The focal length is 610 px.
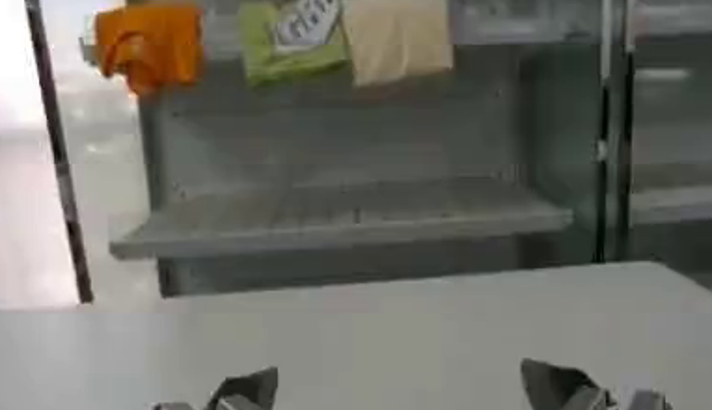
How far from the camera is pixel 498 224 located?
119.2 centimetres

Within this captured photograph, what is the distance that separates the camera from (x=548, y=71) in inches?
52.53

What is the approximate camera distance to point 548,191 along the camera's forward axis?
1379mm

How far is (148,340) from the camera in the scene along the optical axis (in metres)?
0.536

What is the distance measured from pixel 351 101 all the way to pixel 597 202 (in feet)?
2.158

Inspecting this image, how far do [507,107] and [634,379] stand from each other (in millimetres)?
1192

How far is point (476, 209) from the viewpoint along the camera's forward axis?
4.131 feet

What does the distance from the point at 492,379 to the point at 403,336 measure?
0.102 meters

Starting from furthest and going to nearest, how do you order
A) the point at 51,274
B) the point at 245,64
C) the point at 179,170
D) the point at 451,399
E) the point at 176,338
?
the point at 51,274
the point at 179,170
the point at 245,64
the point at 176,338
the point at 451,399

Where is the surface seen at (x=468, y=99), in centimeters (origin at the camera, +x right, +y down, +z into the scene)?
(28.2, -25.9, 152.2)

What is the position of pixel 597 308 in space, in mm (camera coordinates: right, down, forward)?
(220, 94, 536)

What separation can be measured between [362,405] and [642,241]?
1355mm

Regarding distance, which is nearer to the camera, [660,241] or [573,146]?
[573,146]

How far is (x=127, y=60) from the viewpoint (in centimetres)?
110.0

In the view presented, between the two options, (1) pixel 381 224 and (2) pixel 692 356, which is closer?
(2) pixel 692 356

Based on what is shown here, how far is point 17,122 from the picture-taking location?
1.741 meters

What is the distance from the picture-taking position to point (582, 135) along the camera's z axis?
1.155 m

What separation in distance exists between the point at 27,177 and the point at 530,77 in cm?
140.3

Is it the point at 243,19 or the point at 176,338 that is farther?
the point at 243,19

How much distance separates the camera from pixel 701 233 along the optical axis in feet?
5.059

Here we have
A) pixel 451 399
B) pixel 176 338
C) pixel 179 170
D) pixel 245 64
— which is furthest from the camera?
pixel 179 170

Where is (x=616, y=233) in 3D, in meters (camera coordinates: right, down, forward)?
(0.481, 0.053, 1.097)

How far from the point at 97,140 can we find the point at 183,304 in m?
1.050
